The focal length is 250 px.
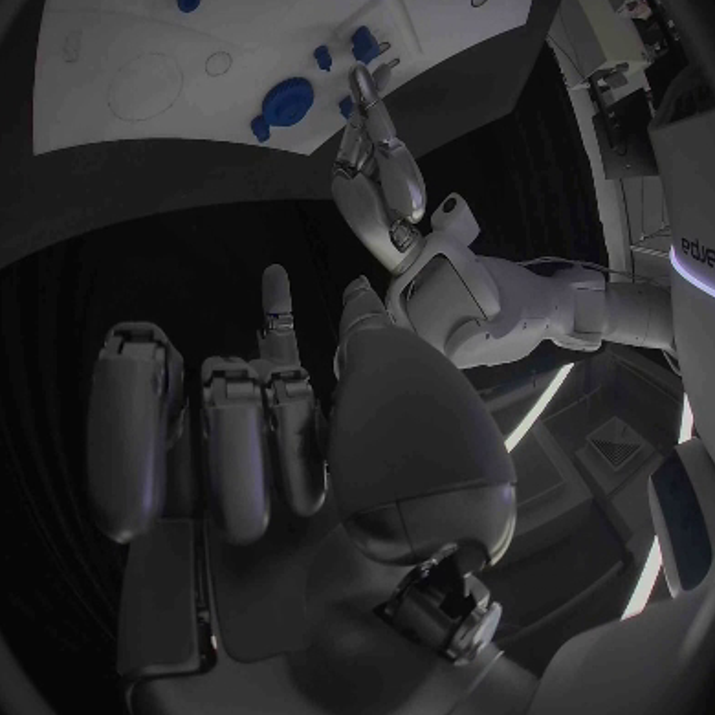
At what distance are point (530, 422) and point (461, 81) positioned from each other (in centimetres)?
177.3

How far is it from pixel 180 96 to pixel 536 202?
1.643m

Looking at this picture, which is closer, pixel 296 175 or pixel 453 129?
pixel 296 175

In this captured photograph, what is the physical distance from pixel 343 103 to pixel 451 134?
49.7cm

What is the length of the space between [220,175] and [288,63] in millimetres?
188

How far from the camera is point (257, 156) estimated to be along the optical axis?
299 millimetres

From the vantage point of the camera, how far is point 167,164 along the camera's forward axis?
0.628 ft

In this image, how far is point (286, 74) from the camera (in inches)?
6.81

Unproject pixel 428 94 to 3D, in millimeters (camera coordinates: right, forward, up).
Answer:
(133, 320, 357)

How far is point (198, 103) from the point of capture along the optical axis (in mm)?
145

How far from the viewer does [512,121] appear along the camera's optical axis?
0.997 m

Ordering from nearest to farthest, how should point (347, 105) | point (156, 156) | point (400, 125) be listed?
point (156, 156) < point (347, 105) < point (400, 125)

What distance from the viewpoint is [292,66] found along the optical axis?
0.167 meters

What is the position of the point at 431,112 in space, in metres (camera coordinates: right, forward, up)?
(0.165, 0.397, 0.397)

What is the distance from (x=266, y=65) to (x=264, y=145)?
143 millimetres

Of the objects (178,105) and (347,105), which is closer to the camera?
(178,105)

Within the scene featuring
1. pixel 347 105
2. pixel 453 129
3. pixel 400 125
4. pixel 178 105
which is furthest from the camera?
pixel 453 129

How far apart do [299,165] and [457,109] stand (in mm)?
364

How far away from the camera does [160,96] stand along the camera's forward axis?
0.110 metres

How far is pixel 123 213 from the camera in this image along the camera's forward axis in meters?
0.206

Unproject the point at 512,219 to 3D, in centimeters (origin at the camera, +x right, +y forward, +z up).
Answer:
(88.4, 115.1, 59.6)

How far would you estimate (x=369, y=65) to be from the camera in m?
0.197
